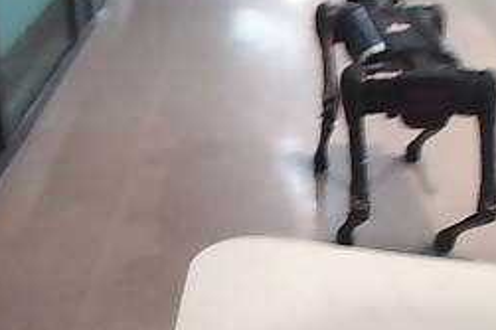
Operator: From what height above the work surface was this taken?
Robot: It's 30.3 cm up.
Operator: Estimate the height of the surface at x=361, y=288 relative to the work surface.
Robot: Its height is 0.0 cm.
